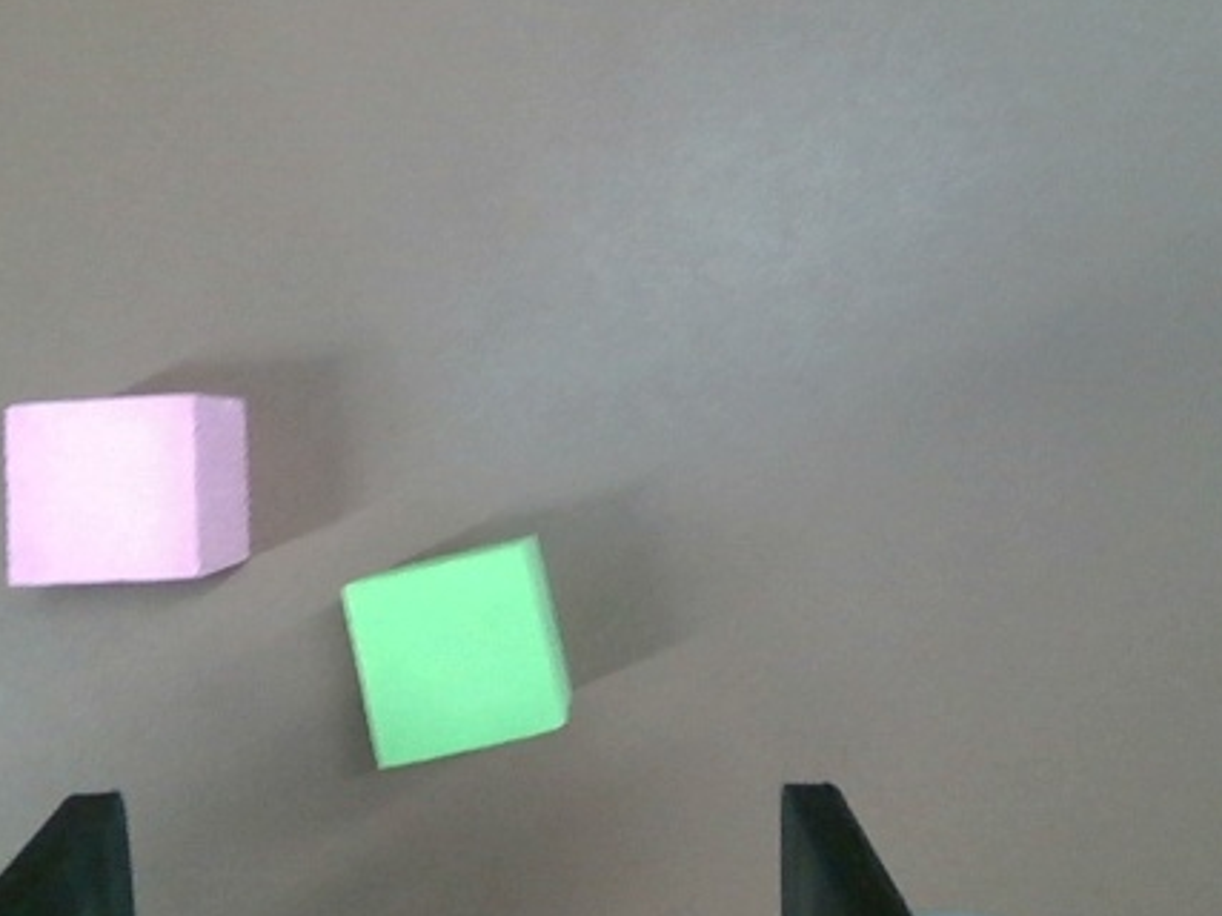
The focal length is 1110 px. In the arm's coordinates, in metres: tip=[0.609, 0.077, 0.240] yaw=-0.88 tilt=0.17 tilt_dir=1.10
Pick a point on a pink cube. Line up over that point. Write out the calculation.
Pink cube: at (121, 488)
Spot straight below the gripper: (534, 613)
Error right in the picture ≈ -0.132 m
Error up in the picture ≈ 0.040 m
Picture right, in the arm's axes = (cos(yaw), sin(yaw)) = (cos(-0.88), sin(-0.88)) = (0.637, -0.771)
Picture up, in the arm's axes = (-sin(yaw), cos(yaw)) = (0.771, 0.637)
Move = error right × picture right + error up × picture up = -0.132 × (0.637, -0.771) + 0.040 × (0.771, 0.637) = (-0.053, 0.127) m
New position = tip + move = (0.609, 0.077) + (-0.053, 0.127) = (0.556, 0.204) m
Distance to move = √((-0.053)² + 0.127²) = 0.138 m
Lined up to begin with (within 0.02 m)? 0.138 ≥ 0.02, so no
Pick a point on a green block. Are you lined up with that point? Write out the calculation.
Green block: at (459, 654)
Spot straight below the gripper: (534, 613)
Error right in the picture ≈ -0.024 m
Error up in the picture ≈ -0.013 m
Picture right, in the arm's axes = (cos(yaw), sin(yaw)) = (cos(-0.88), sin(-0.88)) = (0.637, -0.771)
Picture up, in the arm's axes = (-sin(yaw), cos(yaw)) = (0.771, 0.637)
Move = error right × picture right + error up × picture up = -0.024 × (0.637, -0.771) + (-0.013) × (0.771, 0.637) = (-0.025, 0.010) m
New position = tip + move = (0.609, 0.077) + (-0.025, 0.010) = (0.584, 0.087) m
Distance to move = √((-0.025)² + 0.010²) = 0.027 m
Lined up (within 0.02 m)? 0.027 ≥ 0.02, so no
